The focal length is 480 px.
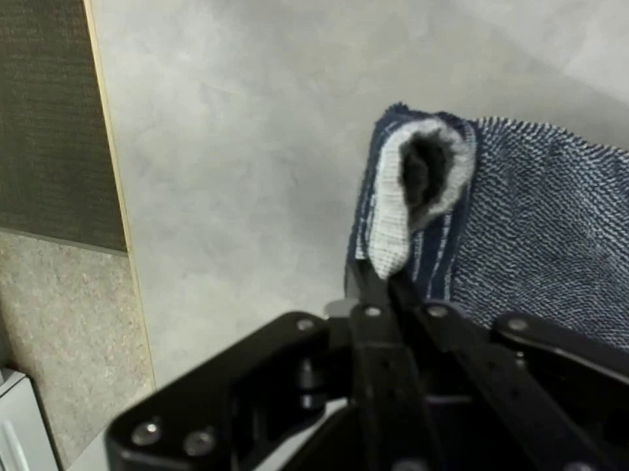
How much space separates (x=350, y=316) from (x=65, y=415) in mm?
2623

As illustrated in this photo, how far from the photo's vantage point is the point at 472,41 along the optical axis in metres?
0.36

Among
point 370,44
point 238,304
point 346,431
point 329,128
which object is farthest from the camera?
point 238,304

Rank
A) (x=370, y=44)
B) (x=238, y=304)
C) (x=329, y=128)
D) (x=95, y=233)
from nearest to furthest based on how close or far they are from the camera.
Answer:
(x=370, y=44)
(x=329, y=128)
(x=238, y=304)
(x=95, y=233)

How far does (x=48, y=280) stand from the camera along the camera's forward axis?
1907 millimetres

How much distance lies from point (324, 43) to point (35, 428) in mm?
2597

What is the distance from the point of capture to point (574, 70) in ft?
1.13

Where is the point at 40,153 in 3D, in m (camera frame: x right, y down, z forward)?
(-0.952, -0.287, 1.634)

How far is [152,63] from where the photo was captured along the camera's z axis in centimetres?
45.0

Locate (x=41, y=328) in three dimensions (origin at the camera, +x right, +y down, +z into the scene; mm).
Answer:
(-1196, 407, 2054)

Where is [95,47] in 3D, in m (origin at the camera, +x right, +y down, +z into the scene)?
(-0.215, -0.185, 0.464)

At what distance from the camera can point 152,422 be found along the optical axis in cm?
8.6

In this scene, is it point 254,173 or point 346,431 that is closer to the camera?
point 346,431

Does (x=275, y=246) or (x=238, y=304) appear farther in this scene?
(x=238, y=304)

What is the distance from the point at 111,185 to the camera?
62.31 inches

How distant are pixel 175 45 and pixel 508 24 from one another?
0.912ft

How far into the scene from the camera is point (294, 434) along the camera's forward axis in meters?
0.12

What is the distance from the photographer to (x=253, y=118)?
1.437 ft

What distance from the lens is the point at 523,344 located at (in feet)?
0.38

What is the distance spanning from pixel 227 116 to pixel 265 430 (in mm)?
378

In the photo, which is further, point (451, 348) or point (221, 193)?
point (221, 193)

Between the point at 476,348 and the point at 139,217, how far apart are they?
1.614 feet

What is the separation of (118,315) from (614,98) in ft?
6.00
